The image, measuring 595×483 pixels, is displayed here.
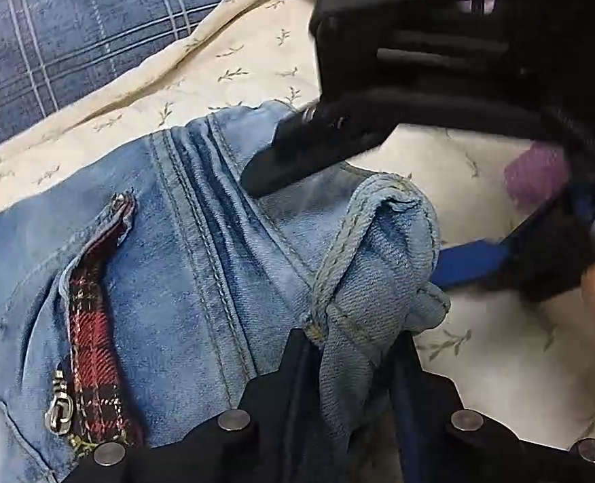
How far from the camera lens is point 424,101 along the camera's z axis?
0.308 ft

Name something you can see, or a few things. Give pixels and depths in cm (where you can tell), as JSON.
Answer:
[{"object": "bedspread", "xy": [515, 368]}, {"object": "jeans", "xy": [183, 259], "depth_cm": 14.6}]

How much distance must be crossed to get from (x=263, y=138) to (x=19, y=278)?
126mm

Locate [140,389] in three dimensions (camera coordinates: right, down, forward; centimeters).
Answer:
(-5.2, 4.8, 12.6)

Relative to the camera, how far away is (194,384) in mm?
123

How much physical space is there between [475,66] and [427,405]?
0.079 m

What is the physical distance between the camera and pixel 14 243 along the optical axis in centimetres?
17.0

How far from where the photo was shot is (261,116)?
181 millimetres

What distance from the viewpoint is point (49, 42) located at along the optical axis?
1.020ft

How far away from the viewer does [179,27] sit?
0.365 meters

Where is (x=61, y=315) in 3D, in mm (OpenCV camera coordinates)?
(-88, 28, 139)

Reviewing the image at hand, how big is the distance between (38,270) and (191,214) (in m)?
0.075

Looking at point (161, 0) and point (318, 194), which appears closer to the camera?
point (318, 194)

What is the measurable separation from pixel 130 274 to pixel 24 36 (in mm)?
311

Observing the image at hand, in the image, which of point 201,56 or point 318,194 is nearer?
point 318,194

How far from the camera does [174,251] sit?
149 mm

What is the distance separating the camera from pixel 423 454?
2.77 inches

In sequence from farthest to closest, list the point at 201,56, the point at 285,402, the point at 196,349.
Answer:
the point at 201,56 → the point at 196,349 → the point at 285,402
